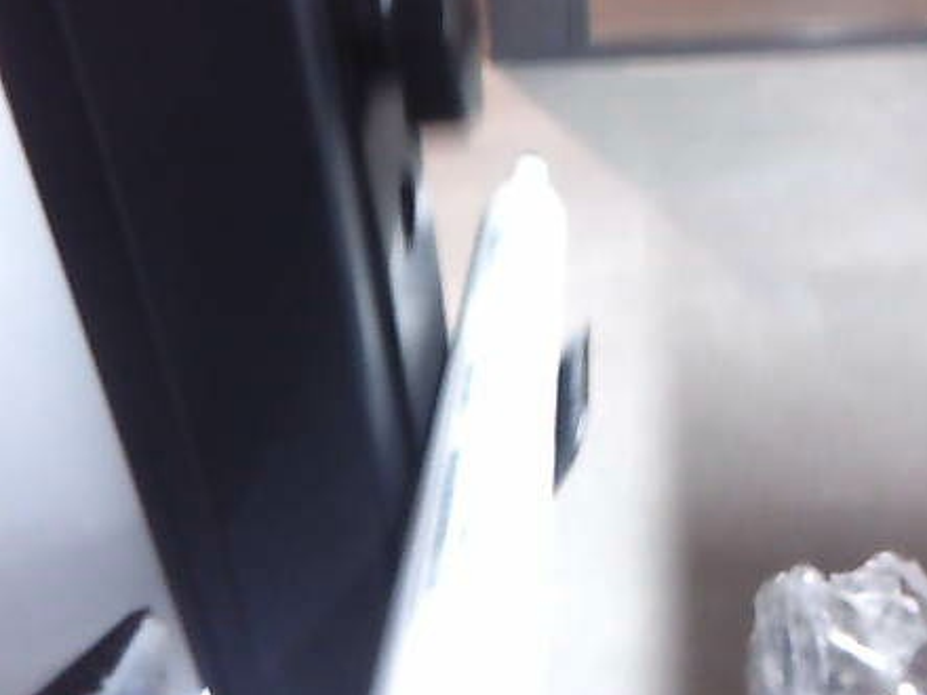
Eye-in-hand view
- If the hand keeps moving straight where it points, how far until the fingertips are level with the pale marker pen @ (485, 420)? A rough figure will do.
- around 0.02 m
